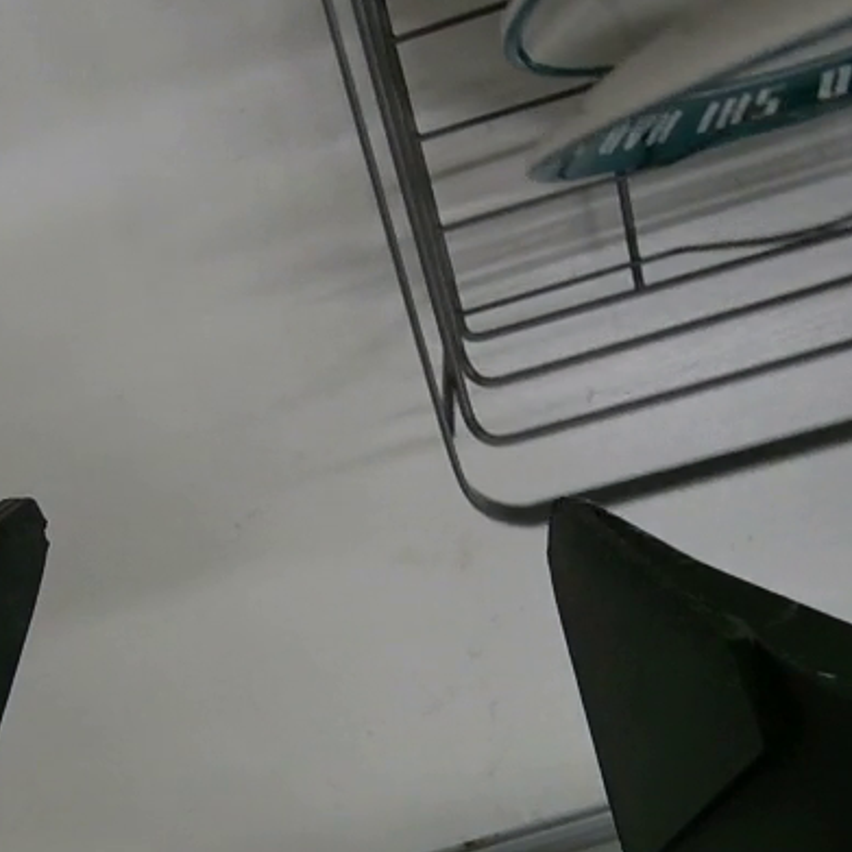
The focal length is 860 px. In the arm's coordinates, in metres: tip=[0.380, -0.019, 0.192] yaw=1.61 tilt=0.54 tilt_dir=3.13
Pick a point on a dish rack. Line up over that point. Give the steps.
Dish rack: at (763, 301)
Going straight down, the gripper lands at: (292, 303)
Offset right in the image: about 0.178 m
Offset up in the image: about -0.002 m
Image right, in the arm's axes = (cos(yaw), sin(yaw)) = (cos(1.61), sin(1.61)) = (-0.039, 0.999)
Image up, in the arm's axes = (-sin(yaw), cos(yaw)) = (-0.999, -0.039)
Move = offset right * image right + offset up * image up = 0.178 * (-0.039, 0.999) + (-0.002) * (-0.999, -0.039) = (-0.005, 0.178) m
New position = tip + move = (0.380, -0.019) + (-0.005, 0.178) = (0.375, 0.159) m
Length of the move = sqrt((-0.005)^2 + 0.178^2) = 0.178 m
Lined up before moving (within 0.02 m)? 0.178 >= 0.02, so no
